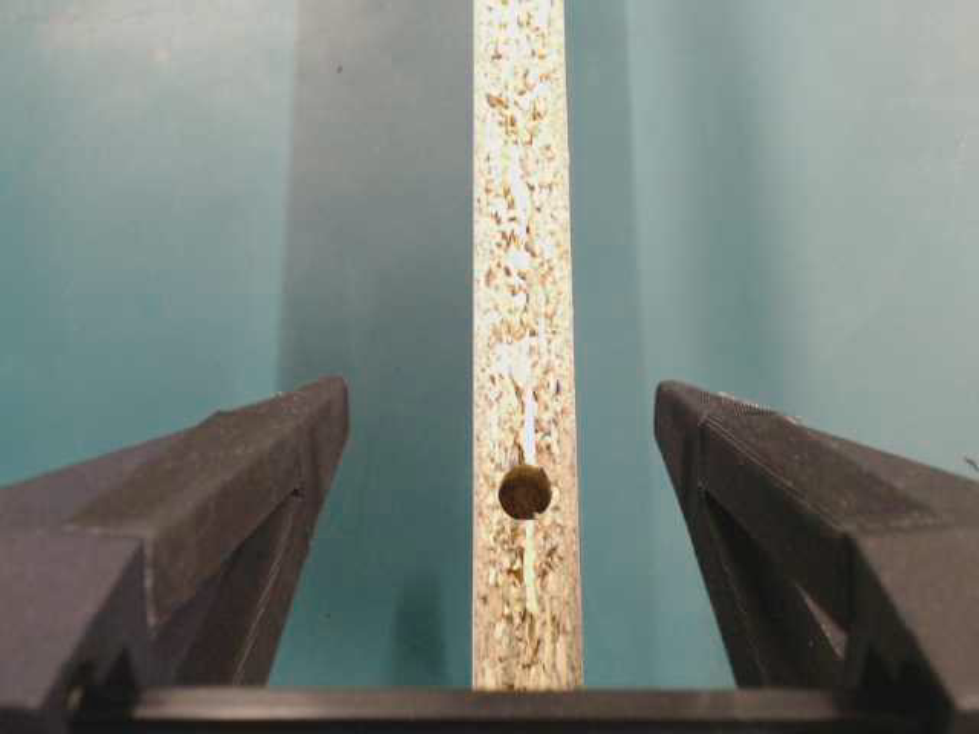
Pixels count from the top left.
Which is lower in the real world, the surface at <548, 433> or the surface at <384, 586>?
It's the surface at <384, 586>.
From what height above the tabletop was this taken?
It's 0.188 meters up.
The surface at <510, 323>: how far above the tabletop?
Its height is 0.051 meters.
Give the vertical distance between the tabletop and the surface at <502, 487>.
It's 0.048 meters up.
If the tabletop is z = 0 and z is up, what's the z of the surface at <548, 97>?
Its height is 0.050 meters.
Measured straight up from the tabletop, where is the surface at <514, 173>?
Its height is 0.050 meters.
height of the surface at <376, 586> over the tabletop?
Its height is 0.000 meters.
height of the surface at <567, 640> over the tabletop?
It's 0.052 meters up.
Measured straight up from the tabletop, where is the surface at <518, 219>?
Its height is 0.050 meters.
